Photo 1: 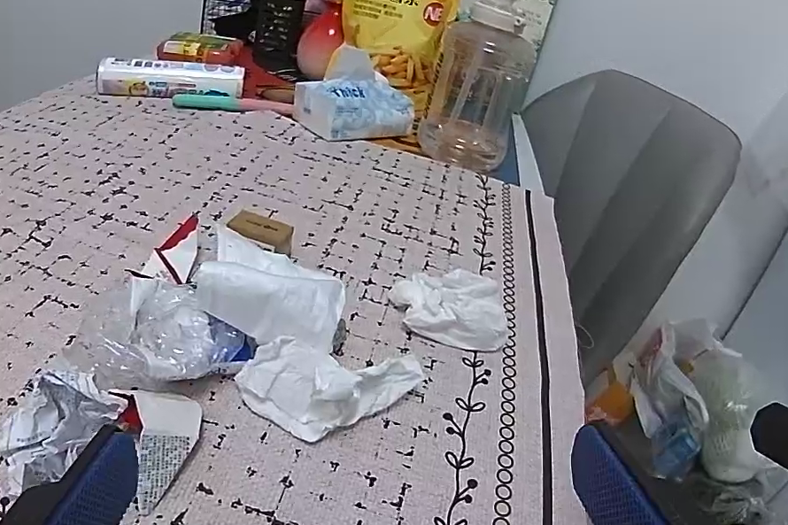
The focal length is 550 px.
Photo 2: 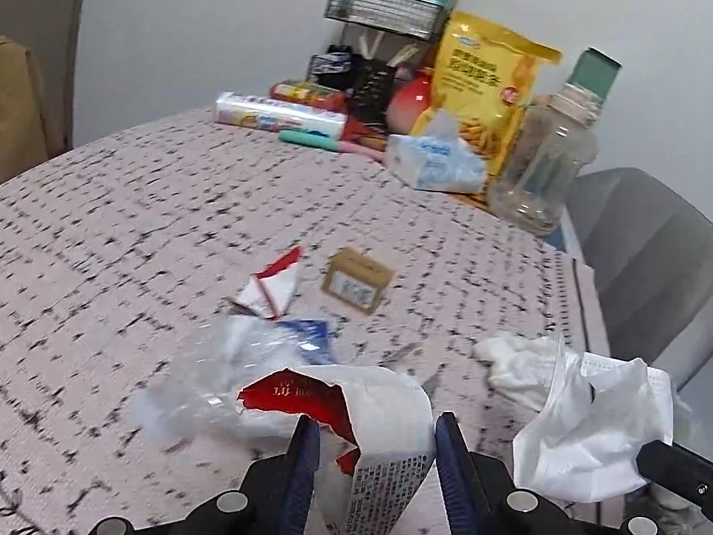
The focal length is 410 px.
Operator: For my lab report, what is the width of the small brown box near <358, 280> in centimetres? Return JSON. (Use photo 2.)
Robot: {"result_cm": 4.9}
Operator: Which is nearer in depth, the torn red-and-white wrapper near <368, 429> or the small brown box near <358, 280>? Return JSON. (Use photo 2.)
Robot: {"result": "torn red-and-white wrapper"}
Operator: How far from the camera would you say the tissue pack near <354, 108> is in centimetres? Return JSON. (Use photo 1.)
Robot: {"result_cm": 64.3}
